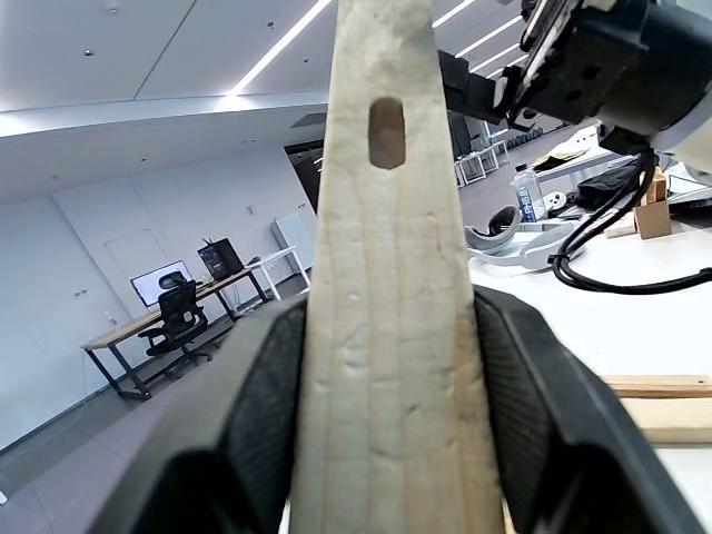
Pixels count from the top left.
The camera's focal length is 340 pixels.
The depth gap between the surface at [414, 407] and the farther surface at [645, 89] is 8cm.
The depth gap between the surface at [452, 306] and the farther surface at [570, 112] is 8cm.
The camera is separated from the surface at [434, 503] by 7cm.
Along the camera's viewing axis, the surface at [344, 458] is 7cm out.
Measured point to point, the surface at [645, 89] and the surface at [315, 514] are 21cm apart.
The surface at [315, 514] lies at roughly 7cm from the camera.
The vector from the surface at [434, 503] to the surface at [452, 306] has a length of 4cm.
